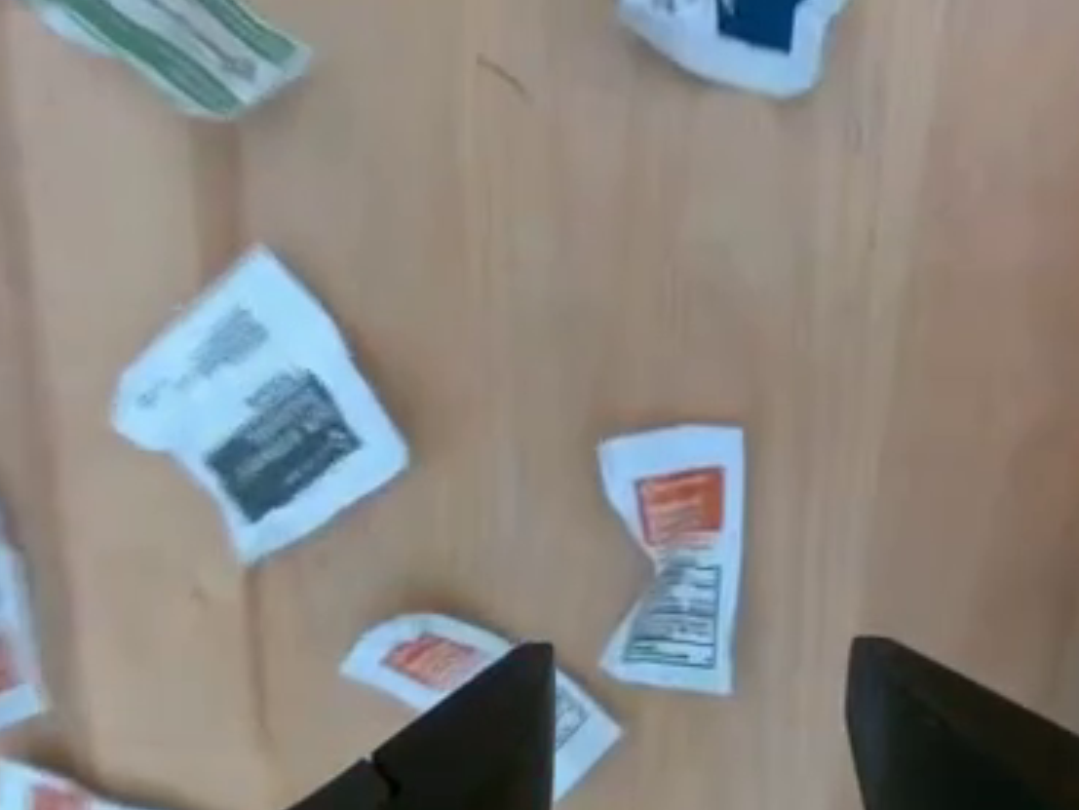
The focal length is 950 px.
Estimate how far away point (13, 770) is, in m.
0.243
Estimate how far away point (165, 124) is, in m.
0.193
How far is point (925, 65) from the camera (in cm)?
17.8
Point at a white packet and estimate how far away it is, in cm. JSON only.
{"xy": [676, 466], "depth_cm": 20.5}
